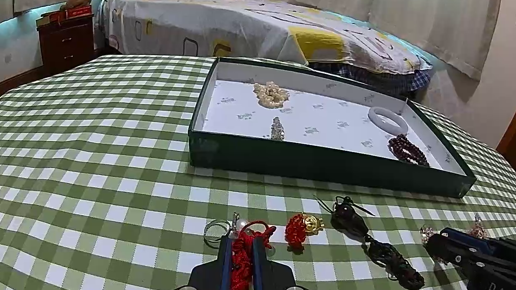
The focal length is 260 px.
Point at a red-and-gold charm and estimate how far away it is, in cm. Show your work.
Pixel: (302, 228)
Endpoints: (289, 219), (308, 236)
Span in pixels = √((308 - 289)² + (236 - 219)²) = 25 px
Real span ≈ 1.7 cm
Depth = focal length × real span / span in pixels = 260 × 1.7 / 25 = 17.7 cm
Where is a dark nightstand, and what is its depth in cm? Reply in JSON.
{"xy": [67, 39], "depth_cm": 133.6}
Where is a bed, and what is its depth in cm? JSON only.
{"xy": [242, 22], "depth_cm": 57.2}
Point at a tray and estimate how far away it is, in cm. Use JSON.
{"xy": [325, 167], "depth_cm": 20.5}
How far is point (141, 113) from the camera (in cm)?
26.2
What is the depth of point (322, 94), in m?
0.36
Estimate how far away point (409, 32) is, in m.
1.19
